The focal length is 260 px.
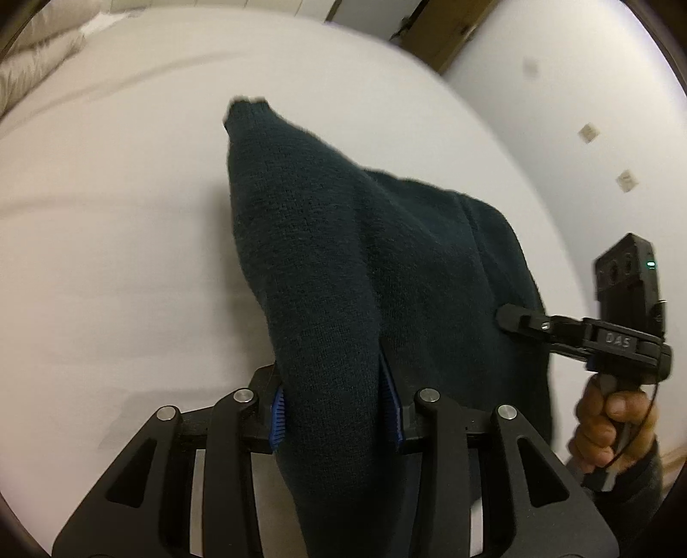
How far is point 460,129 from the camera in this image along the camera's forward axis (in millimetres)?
575

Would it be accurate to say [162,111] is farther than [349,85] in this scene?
No

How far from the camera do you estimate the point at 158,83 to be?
0.848ft

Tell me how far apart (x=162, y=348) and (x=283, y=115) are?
31.9 cm

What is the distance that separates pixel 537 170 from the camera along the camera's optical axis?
3.765 feet

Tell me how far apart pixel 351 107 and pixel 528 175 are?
1442 mm

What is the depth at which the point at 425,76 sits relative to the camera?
83.4cm

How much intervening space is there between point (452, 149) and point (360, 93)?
0.726ft

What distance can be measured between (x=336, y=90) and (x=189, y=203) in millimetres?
381

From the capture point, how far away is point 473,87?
143.8cm

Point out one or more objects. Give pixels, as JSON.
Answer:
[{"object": "dark teal knitted garment", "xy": [344, 266]}, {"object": "white bed sheet", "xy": [107, 258]}]

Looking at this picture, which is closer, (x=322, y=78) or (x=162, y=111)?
(x=162, y=111)

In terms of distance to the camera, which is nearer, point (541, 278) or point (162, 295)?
point (162, 295)

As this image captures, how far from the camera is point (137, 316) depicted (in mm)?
145

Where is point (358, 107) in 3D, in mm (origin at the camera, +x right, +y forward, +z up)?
(38, 401, 299)

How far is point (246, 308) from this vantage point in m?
0.181

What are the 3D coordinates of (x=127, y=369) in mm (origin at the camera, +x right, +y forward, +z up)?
(-138, 127, -62)

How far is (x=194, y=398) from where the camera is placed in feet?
0.455
